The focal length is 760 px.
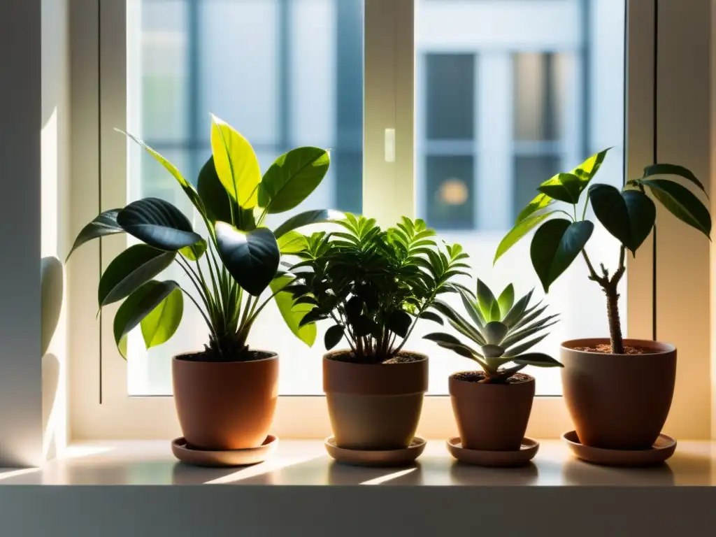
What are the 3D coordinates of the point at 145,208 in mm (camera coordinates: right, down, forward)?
(-361, -103, 1298)

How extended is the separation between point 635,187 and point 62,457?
1306 mm

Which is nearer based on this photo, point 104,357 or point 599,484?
point 599,484

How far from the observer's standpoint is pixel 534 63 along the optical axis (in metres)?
1.70

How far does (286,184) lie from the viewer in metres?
1.46

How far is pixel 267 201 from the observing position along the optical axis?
4.82ft

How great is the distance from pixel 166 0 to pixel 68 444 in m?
0.99

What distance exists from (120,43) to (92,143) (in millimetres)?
226

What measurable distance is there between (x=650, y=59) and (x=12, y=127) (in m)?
1.32

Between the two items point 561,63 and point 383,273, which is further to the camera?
point 561,63

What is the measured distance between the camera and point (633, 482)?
1369mm

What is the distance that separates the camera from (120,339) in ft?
4.65

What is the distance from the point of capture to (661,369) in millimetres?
1428

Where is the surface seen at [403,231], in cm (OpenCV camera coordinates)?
(9, -7, 152)

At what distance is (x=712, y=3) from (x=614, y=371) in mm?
839

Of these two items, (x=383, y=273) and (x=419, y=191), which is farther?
(x=419, y=191)

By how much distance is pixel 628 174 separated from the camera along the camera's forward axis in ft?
5.48

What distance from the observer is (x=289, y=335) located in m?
1.72

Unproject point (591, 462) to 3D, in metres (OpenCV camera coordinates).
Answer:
(0.46, 0.38, 1.50)

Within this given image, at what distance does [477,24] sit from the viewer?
1.70 m

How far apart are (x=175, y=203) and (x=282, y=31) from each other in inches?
17.7
